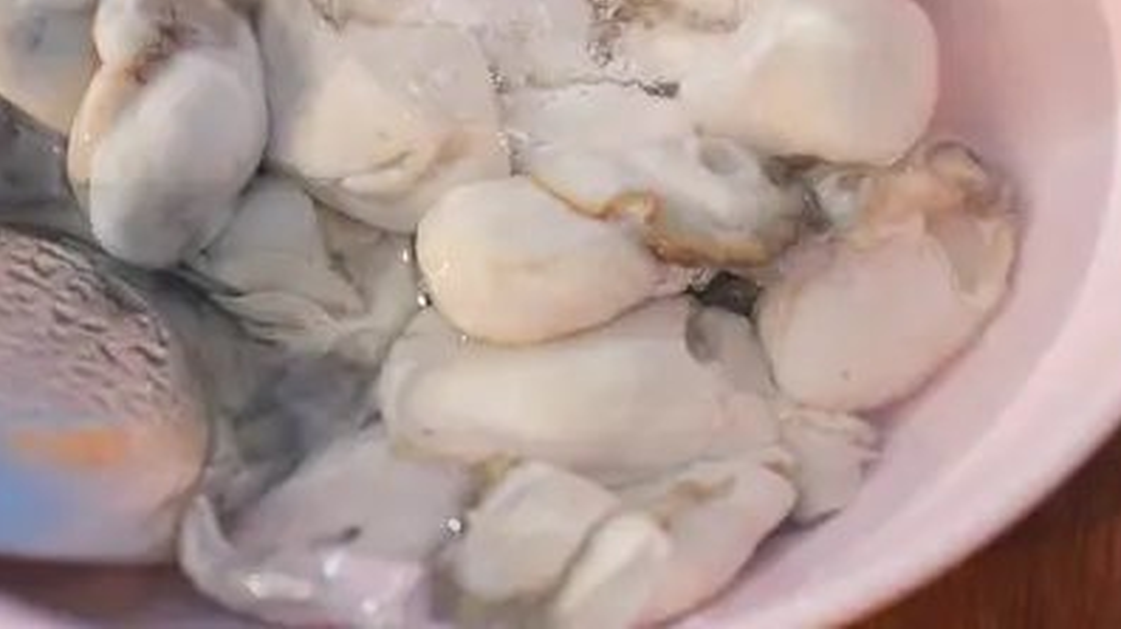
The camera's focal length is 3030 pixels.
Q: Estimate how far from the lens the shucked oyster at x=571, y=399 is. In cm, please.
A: Its depth is about 38.2 cm.
